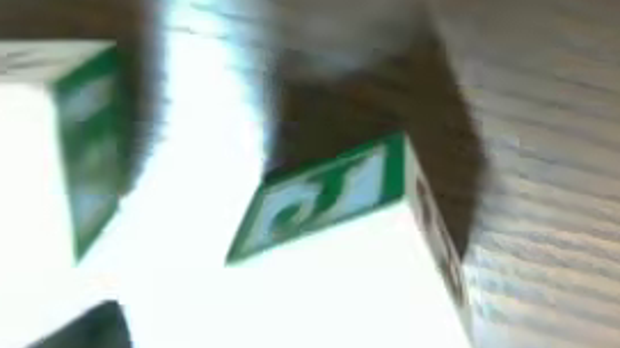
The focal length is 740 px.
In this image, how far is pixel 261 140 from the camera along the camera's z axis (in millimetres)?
140

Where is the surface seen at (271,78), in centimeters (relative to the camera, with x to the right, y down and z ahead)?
(-0.7, -1.7, 13.5)

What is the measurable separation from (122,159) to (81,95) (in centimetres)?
2.1

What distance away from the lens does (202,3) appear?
5.17 inches

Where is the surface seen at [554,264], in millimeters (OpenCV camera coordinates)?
(48, 18, 144)

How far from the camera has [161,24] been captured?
13.3 cm

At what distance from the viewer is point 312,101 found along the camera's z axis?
136 millimetres

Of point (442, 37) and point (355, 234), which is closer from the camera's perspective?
point (355, 234)

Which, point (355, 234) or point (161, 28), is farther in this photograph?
point (161, 28)

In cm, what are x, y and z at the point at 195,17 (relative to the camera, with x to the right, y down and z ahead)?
(-2.0, -2.8, 13.2)

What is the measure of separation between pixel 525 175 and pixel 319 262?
49mm

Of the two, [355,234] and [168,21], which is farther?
[168,21]

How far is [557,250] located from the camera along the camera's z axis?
14.3 centimetres

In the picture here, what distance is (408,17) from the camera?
12.8 centimetres

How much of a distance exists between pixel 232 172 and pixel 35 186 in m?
0.04

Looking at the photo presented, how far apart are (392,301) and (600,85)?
5.6 centimetres

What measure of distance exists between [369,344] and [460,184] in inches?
1.52

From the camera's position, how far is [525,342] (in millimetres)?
151

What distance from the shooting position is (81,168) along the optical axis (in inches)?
4.71

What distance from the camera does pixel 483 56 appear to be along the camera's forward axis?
0.13m

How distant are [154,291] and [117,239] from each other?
0.01m
